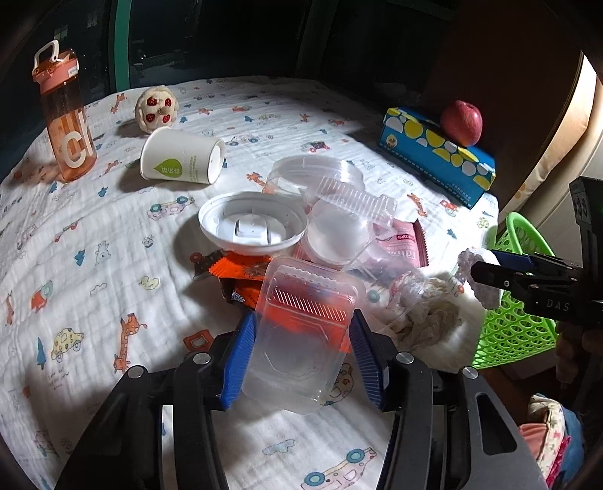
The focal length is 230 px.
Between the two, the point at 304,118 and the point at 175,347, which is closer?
the point at 175,347

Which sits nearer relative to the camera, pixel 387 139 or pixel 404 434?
pixel 404 434

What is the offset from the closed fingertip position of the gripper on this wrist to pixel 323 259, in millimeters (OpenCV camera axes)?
(19, -32, 59)

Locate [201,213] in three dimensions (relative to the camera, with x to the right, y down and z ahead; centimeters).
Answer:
(-8.7, -3.7, 18.7)

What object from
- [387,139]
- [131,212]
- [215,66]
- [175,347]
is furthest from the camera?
[215,66]

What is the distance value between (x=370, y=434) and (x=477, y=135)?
0.438m

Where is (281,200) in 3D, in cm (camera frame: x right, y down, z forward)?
(-1.8, -5.3, 21.6)

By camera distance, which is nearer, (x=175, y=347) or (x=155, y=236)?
(x=175, y=347)

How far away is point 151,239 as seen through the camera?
0.191 metres

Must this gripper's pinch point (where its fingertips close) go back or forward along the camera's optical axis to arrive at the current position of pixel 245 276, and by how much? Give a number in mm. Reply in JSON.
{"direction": "forward", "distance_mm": 26}

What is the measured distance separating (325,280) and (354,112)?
56.3 centimetres

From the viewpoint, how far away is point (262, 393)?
0.116 m

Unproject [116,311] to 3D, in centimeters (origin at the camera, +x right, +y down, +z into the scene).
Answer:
(-15.2, 4.6, 14.3)

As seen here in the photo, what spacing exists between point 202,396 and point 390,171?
384mm

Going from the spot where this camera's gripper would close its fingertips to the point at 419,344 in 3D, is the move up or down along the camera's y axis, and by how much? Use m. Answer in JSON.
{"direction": "down", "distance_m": 0.030}

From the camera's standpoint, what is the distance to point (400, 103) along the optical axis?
533mm

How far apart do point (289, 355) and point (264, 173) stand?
0.750 feet

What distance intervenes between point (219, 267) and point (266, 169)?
0.176 metres

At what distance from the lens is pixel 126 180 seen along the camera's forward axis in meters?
0.230

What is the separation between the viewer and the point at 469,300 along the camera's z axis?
0.212 m

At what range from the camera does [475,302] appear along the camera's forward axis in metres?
0.211

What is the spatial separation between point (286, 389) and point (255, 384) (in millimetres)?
19

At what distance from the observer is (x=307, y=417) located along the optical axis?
131 millimetres

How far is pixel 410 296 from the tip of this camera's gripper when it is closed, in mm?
79

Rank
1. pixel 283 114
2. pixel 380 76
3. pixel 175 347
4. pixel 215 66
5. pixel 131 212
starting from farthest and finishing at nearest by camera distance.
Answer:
pixel 380 76 > pixel 215 66 > pixel 283 114 > pixel 131 212 > pixel 175 347

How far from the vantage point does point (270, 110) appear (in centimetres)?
42.0

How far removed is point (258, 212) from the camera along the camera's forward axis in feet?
0.734
